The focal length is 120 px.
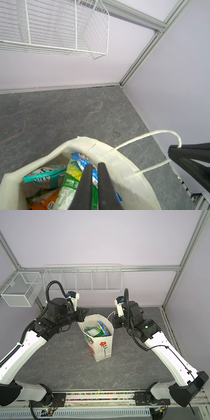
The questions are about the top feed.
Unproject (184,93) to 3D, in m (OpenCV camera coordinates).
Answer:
(0.402, -0.056, 0.651)

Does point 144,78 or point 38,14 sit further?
point 144,78

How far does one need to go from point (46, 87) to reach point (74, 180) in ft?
1.679

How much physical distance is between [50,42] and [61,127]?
0.311 meters

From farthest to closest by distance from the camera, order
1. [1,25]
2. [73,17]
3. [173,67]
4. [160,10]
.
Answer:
1. [173,67]
2. [160,10]
3. [73,17]
4. [1,25]

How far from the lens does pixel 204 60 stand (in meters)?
0.577

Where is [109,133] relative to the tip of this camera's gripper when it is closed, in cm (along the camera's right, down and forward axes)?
(2.7, 8.2, 48.9)

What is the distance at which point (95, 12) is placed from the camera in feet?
1.389

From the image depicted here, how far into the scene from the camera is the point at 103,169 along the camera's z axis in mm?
84

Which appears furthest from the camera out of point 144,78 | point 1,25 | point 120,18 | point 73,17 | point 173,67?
point 144,78

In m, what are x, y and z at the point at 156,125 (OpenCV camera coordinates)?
(0.321, 0.121, 0.784)

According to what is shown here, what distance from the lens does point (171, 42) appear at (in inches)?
25.91

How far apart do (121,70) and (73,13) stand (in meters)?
0.485

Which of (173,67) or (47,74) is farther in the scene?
(173,67)

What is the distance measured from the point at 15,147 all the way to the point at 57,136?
0.140m

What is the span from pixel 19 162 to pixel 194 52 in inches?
32.91

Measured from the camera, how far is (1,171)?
0.320 meters

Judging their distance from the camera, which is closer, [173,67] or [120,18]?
[120,18]

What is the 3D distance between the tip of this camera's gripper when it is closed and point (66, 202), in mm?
88

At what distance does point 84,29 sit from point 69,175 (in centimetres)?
46.1

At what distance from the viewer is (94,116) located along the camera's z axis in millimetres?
598

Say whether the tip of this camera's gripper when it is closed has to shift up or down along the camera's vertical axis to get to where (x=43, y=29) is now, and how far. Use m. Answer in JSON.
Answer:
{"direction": "up", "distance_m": 0.284}

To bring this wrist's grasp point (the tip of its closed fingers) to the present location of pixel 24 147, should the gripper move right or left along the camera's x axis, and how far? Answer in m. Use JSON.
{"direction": "left", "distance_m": 0.266}

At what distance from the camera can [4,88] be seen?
45.7 centimetres

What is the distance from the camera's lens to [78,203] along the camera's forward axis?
0.189 feet

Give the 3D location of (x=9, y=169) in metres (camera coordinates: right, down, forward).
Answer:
(-0.293, 0.183, 0.332)

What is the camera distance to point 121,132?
627 millimetres
